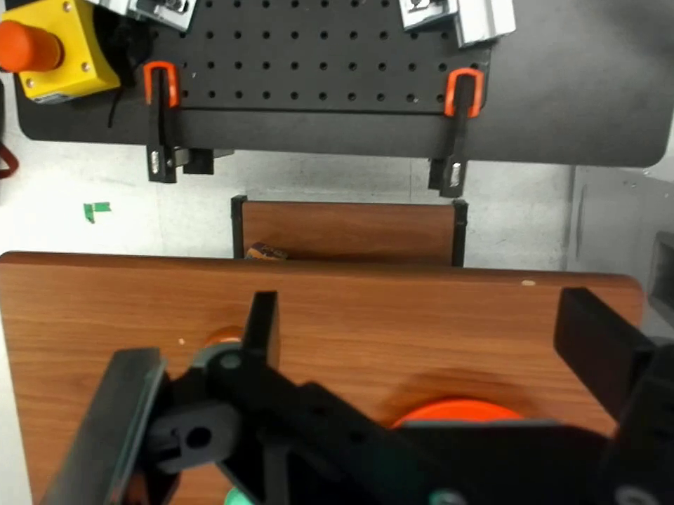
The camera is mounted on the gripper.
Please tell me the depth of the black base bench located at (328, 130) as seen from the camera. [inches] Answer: 18.9 in or so.
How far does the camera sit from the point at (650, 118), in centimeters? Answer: Somewhere near 44.8 cm.
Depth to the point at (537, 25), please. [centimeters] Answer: 44.0 cm from the camera.
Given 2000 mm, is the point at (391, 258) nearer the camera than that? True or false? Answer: true
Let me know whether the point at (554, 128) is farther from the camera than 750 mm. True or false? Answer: false
